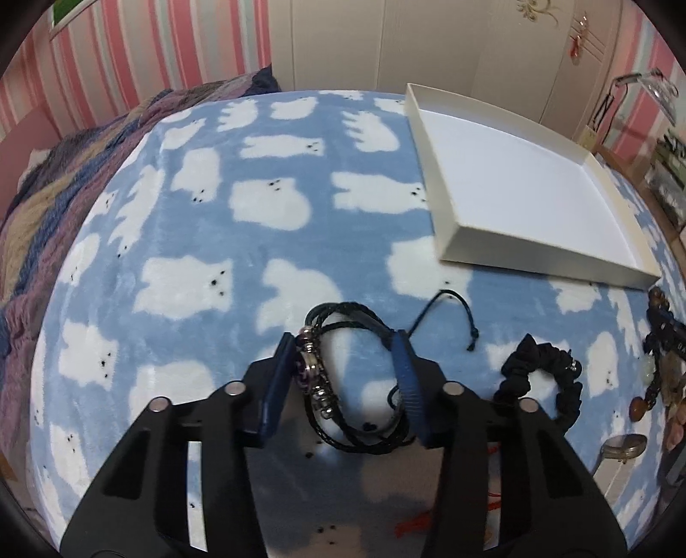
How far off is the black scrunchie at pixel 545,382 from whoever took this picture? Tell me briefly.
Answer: 117 millimetres from the camera.
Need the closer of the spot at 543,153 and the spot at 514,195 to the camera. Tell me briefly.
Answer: Closer: the spot at 514,195
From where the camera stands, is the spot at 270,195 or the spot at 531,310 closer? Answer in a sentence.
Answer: That's the spot at 531,310.
